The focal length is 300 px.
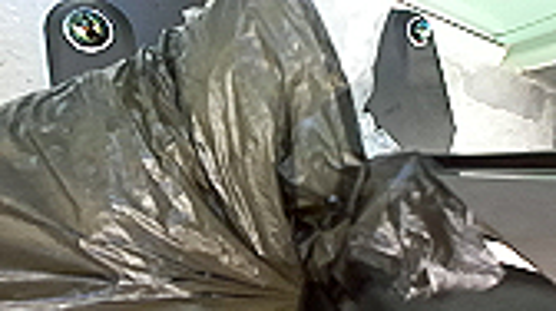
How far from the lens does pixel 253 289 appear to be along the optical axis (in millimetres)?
132

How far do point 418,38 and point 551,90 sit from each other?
3.173 feet

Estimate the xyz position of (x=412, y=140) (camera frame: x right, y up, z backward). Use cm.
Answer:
(26.0, 2.9, -58.3)

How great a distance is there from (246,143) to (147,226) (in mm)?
57

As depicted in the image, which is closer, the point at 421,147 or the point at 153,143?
the point at 153,143

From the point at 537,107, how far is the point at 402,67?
969 mm

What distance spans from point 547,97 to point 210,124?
1.516 metres

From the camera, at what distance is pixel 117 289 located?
0.424 ft

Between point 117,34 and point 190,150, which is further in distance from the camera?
point 117,34

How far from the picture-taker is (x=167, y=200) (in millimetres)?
133

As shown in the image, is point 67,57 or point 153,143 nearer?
point 153,143

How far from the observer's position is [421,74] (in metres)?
0.594

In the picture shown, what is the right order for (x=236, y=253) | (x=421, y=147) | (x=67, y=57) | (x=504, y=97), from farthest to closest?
(x=504, y=97) > (x=421, y=147) > (x=67, y=57) > (x=236, y=253)

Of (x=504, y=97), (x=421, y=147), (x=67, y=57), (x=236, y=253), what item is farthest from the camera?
(x=504, y=97)

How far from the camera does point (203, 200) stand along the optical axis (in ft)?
0.442

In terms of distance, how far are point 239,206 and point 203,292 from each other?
0.041 m

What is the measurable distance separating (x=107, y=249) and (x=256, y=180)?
0.236ft

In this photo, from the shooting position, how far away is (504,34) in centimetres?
104.6

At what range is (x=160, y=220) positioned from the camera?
0.132 meters

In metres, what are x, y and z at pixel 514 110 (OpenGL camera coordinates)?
(0.879, 0.167, -1.113)

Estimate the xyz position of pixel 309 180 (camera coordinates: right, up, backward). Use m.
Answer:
(0.013, -0.010, -0.122)

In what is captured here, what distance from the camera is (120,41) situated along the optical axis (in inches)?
15.87

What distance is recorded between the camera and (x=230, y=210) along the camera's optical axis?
134mm
